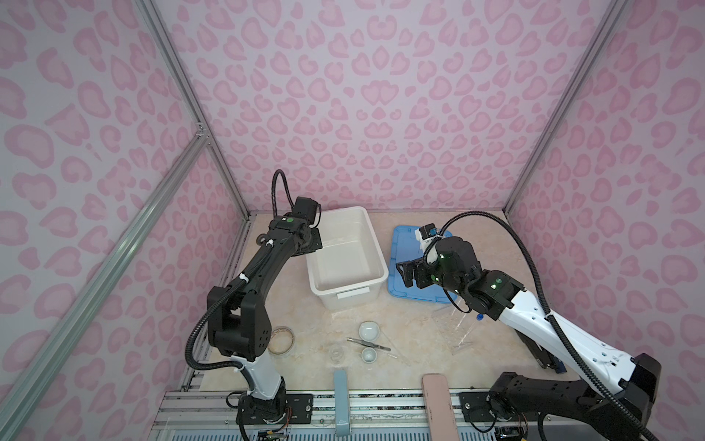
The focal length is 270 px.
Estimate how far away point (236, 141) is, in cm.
100.1
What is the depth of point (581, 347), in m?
0.429
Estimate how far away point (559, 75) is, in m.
0.838
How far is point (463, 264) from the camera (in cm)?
52.8
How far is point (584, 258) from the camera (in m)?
0.859
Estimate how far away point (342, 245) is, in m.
1.091
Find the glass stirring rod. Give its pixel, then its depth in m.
(386, 336), 0.880 m
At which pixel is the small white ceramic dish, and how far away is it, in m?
(369, 355), 0.832 m
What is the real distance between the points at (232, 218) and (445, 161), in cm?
91.1
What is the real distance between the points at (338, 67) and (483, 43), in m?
0.424
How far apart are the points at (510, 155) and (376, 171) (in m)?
0.520
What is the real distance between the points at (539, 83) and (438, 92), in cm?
31.2
